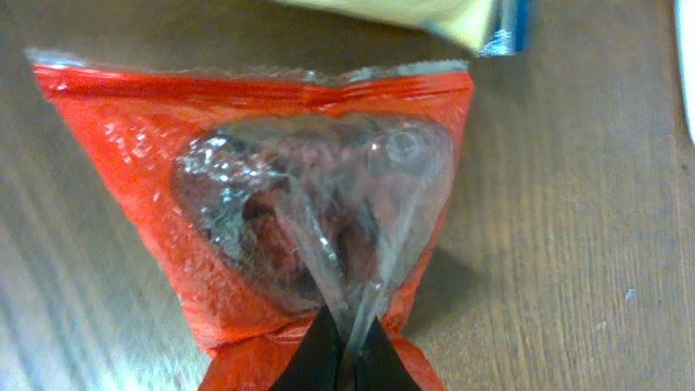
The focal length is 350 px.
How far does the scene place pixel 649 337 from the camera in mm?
172

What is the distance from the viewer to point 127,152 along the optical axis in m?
0.10

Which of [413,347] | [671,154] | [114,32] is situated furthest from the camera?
[671,154]

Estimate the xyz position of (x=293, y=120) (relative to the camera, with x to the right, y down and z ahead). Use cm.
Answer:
(-1.7, -2.5, 11.8)

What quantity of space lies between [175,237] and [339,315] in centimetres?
6.0

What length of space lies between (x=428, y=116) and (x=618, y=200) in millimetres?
102

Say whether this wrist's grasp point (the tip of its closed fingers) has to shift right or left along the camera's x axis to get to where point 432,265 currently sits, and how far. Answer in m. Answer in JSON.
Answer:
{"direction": "right", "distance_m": 0.035}

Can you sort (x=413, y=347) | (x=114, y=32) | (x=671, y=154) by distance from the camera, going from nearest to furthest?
(x=114, y=32)
(x=413, y=347)
(x=671, y=154)

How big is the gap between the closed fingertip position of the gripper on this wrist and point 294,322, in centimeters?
2.7

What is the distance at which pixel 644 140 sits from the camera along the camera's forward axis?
0.513ft

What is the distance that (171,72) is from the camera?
0.11 metres

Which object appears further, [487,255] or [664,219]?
[664,219]

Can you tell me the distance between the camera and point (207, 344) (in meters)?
0.12

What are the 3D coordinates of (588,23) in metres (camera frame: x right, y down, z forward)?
(0.099, -0.069, 0.142)

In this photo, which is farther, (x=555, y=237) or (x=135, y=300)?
(x=555, y=237)

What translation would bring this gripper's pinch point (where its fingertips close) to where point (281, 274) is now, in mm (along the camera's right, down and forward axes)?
(-20, -9, 18)

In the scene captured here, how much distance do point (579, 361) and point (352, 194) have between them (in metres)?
0.14

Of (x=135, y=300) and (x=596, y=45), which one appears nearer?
(x=135, y=300)

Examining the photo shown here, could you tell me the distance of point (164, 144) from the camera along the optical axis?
10.7 centimetres

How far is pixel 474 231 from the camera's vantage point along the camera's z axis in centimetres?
14.0

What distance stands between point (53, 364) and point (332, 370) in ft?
0.33

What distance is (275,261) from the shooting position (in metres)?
0.11

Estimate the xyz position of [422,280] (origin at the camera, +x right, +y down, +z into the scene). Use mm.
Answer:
(30, 34, 137)

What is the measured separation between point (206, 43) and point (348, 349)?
9.7 centimetres

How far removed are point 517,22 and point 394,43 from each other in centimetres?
4.0

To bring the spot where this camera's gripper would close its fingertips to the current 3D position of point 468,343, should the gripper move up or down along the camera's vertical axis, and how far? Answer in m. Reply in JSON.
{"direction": "down", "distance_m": 0.028}

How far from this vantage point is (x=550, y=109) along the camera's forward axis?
14.2 centimetres
